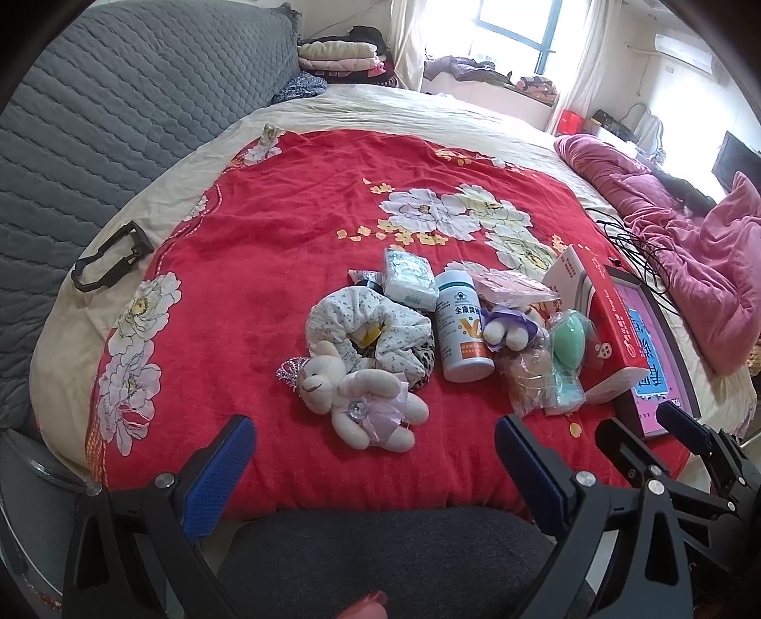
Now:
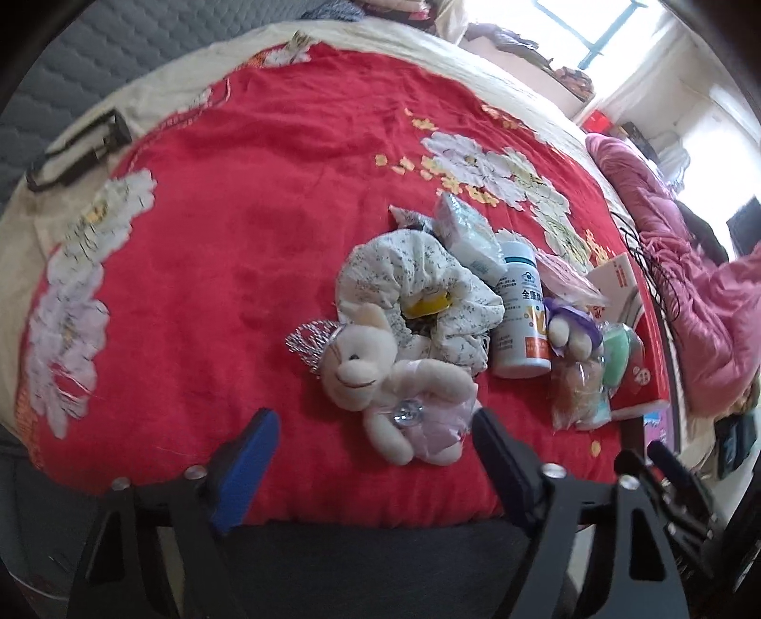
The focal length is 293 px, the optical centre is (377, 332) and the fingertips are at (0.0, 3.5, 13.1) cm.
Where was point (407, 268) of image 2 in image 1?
[346, 313]
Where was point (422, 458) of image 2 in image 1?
[380, 445]
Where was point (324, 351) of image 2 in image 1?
[297, 375]
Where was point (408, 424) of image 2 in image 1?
[360, 417]
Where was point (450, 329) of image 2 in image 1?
[382, 348]
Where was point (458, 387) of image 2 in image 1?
[385, 384]
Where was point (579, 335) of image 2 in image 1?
[512, 331]
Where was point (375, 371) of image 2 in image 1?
[325, 381]
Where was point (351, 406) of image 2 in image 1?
[320, 410]
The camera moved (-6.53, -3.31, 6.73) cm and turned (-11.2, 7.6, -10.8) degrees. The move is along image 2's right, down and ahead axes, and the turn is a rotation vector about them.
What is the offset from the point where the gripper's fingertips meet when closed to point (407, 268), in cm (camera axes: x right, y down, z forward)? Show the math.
In image 1: (346, 313)
Lens distortion: small
With the camera's turn undone = (346, 313) rotated by (11.2, -7.6, 10.8) degrees = (314, 243)
Shift in x = 314 - 407 = -93 px
Pixels from centre = 314 - 377 = -63 px
Depth = (focal length * move right - pixels from centre * move ahead) / shift = (293 * (-6.53) - (-63) * 6.73) / (-93) = (-1913.29 - (-423.99)) / (-93) = -1489.3 / (-93) = 16.0 cm
Right of the camera = (x - centre x) * depth / focal length = (407 - 377) * 16.0 / 293 = 1.6 cm
Down from the camera = (y - centre y) * depth / focal length = (268 - 332) * 16.0 / 293 = -3.5 cm
From the fingertips = (right, down, depth) - fingertips = (1.6, -3.5, 16.0) - (0.0, 3.5, 13.1) = (1.6, -7.0, 2.9) cm
Between the fingers? no
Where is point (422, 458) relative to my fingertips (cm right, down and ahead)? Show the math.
In image 1: (380, 445)
Lens distortion: small
With the camera's turn undone = (380, 445) rotated by (11.2, -7.6, 10.8) degrees = (327, 379)
Shift in x = 327 - 422 = -95 px
Pixels from centre = 327 - 377 = -50 px
Depth = (focal length * move right - pixels from centre * move ahead) / shift = (293 * (-6.53) - (-50) * 6.73) / (-95) = (-1913.29 - (-336.5)) / (-95) = -1576.79 / (-95) = 16.6 cm
Right of the camera: about 2.7 cm
Down from the camera: about 7.6 cm
From the fingertips = (right, down, depth) - fingertips = (2.7, 7.6, 16.6) - (0.0, 3.5, 13.1) = (2.7, 4.1, 3.5) cm
Between the fingers? no
